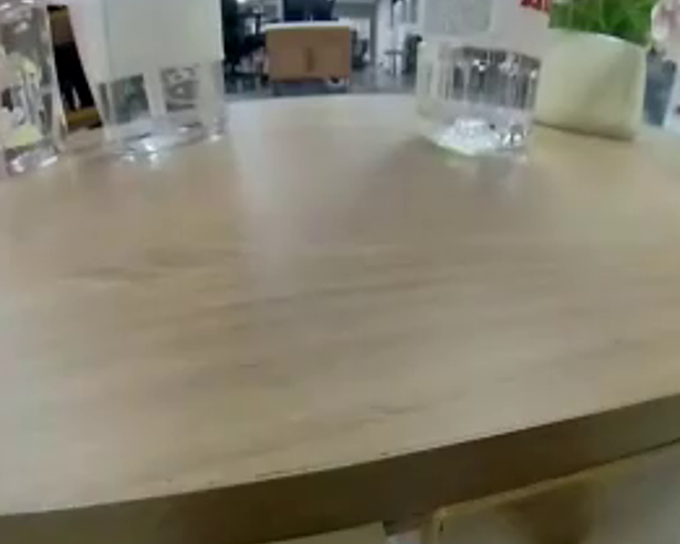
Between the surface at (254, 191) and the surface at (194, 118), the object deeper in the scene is the surface at (194, 118).
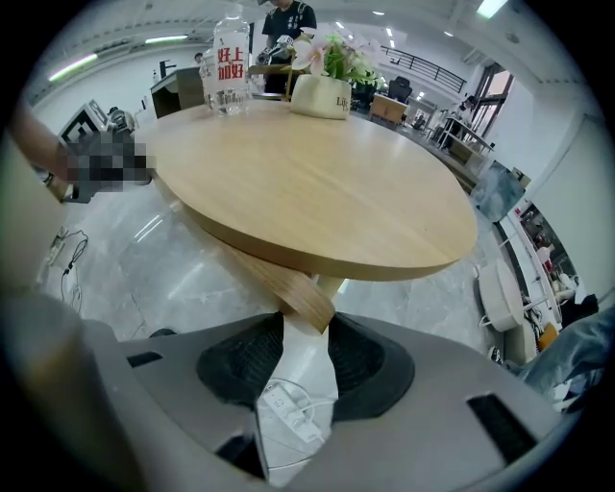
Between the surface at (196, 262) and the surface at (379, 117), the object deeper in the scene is the surface at (379, 117).
